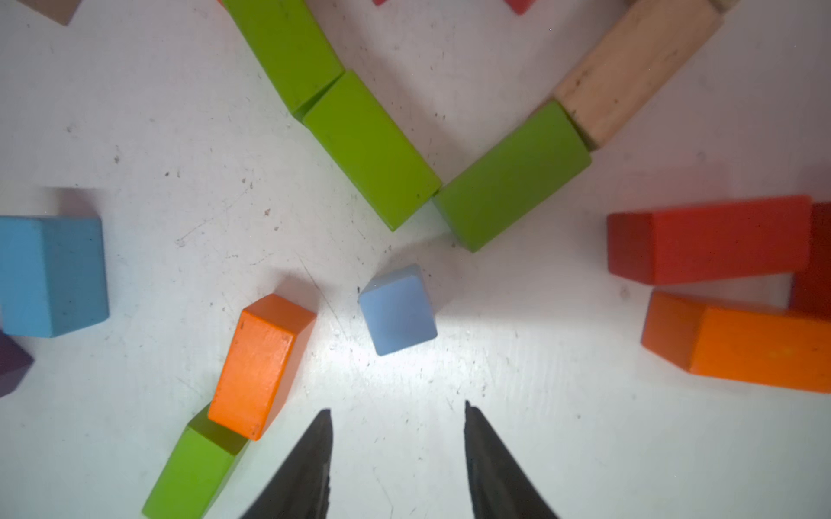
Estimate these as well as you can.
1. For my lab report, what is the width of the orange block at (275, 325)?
1 inch
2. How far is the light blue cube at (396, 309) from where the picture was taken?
5 inches
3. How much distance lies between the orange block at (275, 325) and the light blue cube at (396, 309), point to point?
2 inches
